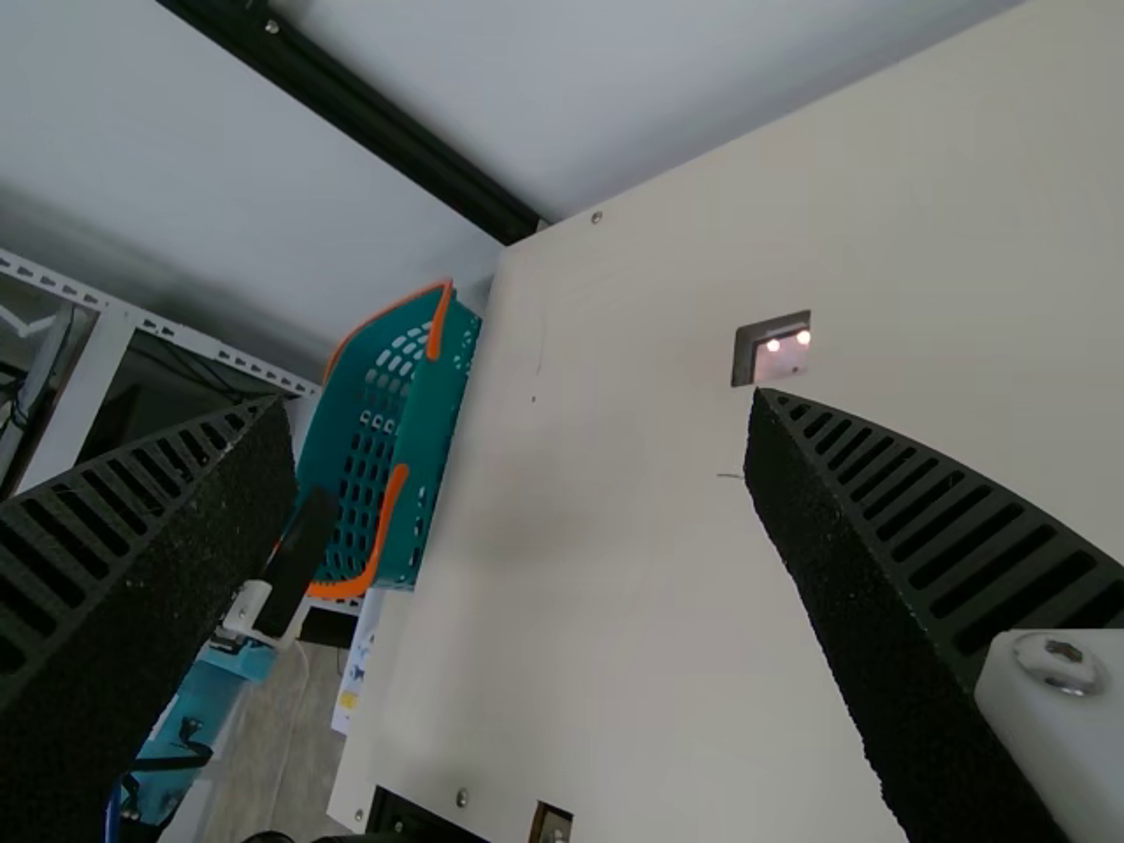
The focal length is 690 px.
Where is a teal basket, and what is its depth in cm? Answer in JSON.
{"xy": [380, 434], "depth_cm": 97.2}
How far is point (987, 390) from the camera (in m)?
0.38
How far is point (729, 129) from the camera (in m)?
0.66
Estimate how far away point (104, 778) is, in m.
0.07
